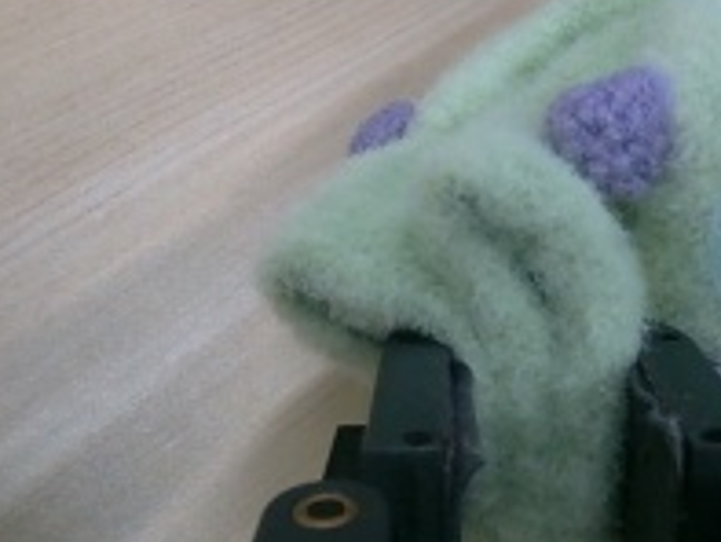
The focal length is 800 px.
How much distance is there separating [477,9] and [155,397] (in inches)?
5.04

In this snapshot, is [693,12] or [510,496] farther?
[693,12]

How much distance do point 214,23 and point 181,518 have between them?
10.5 cm

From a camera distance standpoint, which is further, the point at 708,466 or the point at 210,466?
the point at 210,466

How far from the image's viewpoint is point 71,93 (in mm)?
159

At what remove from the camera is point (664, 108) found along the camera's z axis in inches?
4.03

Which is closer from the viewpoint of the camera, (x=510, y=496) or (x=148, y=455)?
(x=510, y=496)

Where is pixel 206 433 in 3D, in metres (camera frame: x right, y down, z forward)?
(-0.024, 0.027, 0.132)

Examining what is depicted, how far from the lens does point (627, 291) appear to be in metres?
0.084

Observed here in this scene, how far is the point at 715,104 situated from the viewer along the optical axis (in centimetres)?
10.8

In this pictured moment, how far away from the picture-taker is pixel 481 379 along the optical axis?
8.5 cm

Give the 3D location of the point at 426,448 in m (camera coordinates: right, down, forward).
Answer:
(0.006, 0.015, 0.068)

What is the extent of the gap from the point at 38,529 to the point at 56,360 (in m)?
0.027

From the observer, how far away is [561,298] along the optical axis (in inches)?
3.21

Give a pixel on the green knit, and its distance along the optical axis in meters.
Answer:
[572,199], 0.082 meters

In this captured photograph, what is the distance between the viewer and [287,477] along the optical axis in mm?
131

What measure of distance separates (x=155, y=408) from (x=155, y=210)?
3.8cm

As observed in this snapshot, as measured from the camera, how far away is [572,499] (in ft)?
0.280
